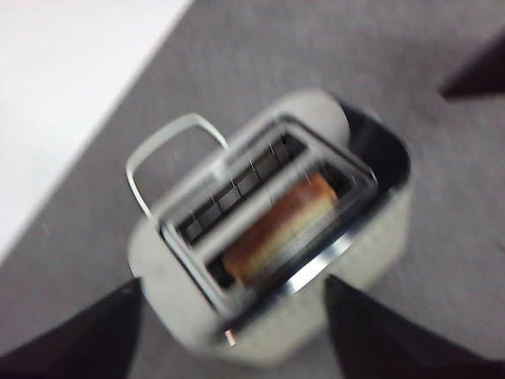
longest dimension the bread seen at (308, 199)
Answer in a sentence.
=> In the real world, the longest dimension of the bread seen at (308, 199) is about 11.0 centimetres.
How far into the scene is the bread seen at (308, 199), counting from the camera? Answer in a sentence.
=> The depth of the bread seen at (308, 199) is 32.6 centimetres.
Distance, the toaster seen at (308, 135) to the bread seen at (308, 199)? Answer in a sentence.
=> The vector from the toaster seen at (308, 135) to the bread seen at (308, 199) has a length of 6.5 centimetres.
